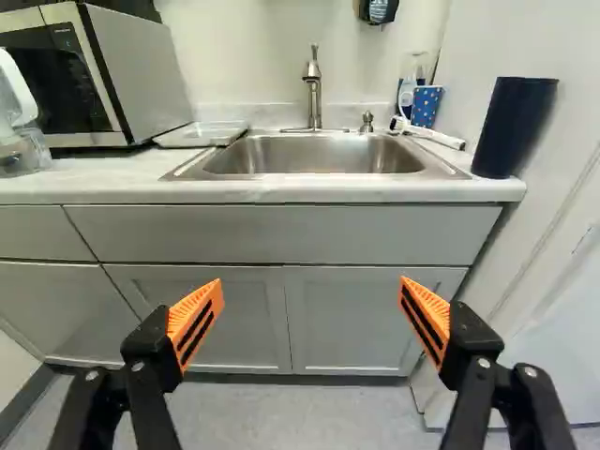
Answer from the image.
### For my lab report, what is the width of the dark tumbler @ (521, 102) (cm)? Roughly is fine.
9 cm

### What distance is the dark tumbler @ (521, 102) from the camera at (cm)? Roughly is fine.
35 cm

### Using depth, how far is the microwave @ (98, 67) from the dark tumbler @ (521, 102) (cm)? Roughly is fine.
84 cm

